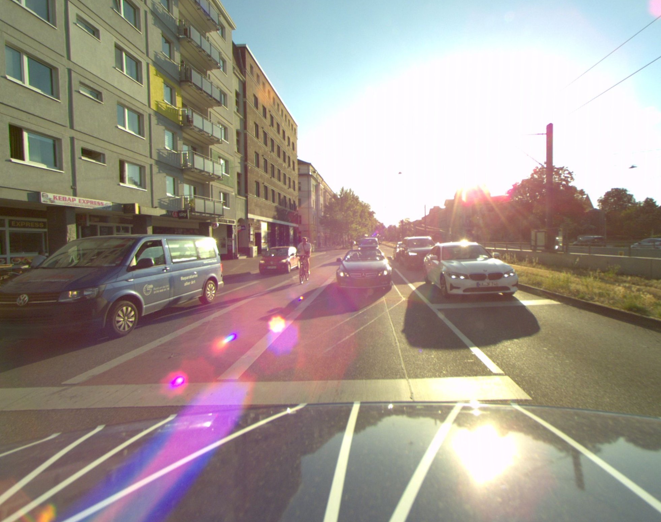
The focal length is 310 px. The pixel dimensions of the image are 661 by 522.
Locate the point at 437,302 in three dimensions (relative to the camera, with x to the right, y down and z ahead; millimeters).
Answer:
(2924, 1118, 8127)

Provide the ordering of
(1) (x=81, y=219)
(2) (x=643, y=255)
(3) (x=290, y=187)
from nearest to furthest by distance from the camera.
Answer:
(1) (x=81, y=219) < (2) (x=643, y=255) < (3) (x=290, y=187)

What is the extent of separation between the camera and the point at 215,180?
77.3 feet

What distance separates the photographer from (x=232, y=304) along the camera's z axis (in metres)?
9.40

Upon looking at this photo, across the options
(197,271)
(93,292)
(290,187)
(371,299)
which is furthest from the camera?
(290,187)

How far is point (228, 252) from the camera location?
28.4 meters

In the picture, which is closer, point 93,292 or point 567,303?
point 93,292

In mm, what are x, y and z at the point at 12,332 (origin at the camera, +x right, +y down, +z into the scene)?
(-4827, 1083, 5211)

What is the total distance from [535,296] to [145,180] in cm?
1899

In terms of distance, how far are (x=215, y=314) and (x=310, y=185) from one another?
57.0 m

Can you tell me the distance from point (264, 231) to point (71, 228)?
70.5 ft

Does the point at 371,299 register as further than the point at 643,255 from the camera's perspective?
No

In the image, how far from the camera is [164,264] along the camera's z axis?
7.15m

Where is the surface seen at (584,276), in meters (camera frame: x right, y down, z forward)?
(9.64, 0.57, 10.78)

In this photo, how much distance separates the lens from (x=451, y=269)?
7.93 m

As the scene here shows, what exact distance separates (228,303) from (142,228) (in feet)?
38.0

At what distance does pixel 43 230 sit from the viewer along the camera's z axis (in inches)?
657

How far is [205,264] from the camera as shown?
898 cm

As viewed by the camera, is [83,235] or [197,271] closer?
[197,271]

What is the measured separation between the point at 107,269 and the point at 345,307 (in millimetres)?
5015

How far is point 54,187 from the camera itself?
1284 centimetres

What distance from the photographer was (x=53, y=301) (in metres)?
5.25

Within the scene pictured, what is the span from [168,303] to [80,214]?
12316 millimetres
